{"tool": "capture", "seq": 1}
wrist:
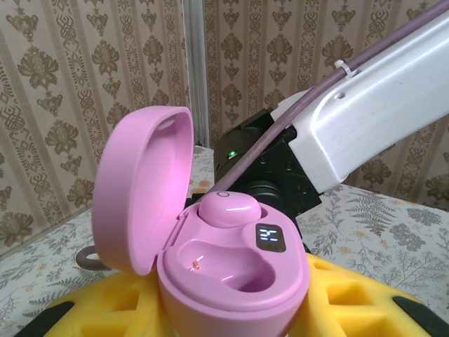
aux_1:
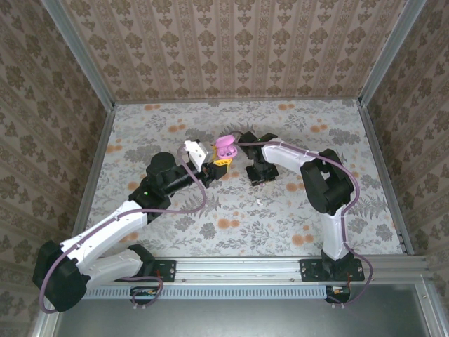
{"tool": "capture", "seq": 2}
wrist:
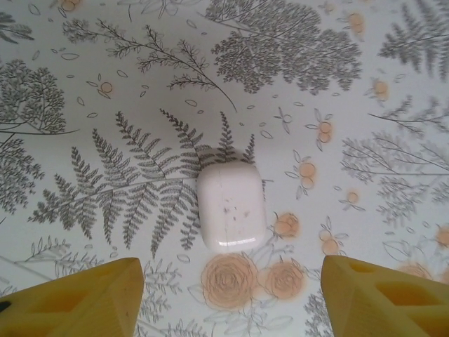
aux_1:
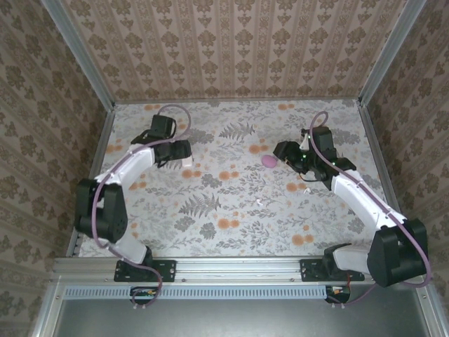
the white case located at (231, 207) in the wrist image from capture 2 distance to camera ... 0.176m
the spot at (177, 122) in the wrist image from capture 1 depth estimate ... 0.092m
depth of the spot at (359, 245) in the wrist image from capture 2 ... 0.211m
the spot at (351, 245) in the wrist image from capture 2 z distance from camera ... 0.210m
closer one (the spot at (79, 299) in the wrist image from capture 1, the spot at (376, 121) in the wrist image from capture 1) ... the spot at (79, 299) in the wrist image from capture 1
